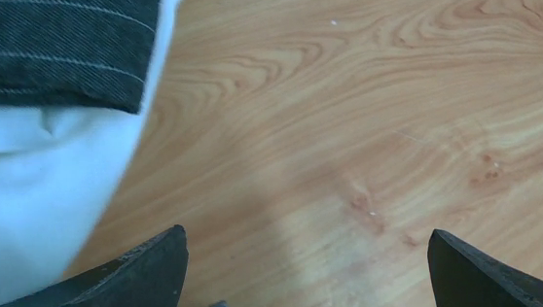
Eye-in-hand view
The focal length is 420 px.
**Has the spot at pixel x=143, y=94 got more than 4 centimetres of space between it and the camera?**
yes

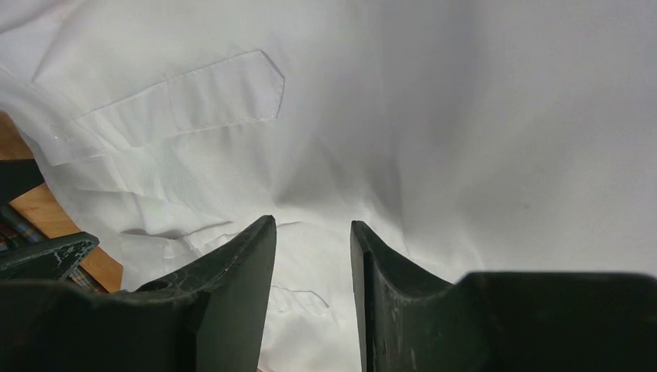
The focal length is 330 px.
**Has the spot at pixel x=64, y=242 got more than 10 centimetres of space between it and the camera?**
yes

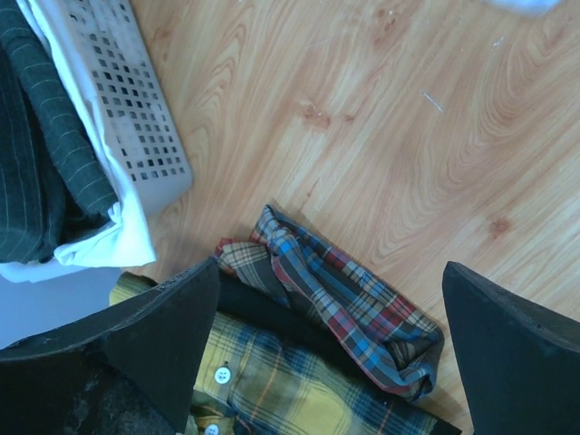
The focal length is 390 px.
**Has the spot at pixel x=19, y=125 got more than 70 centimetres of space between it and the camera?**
no

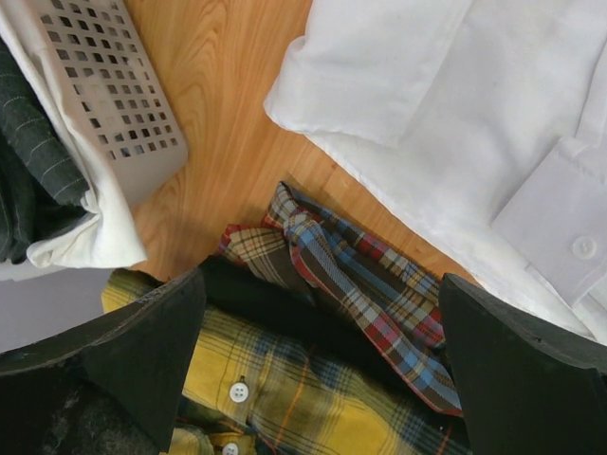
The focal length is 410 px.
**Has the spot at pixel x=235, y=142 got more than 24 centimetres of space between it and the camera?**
yes

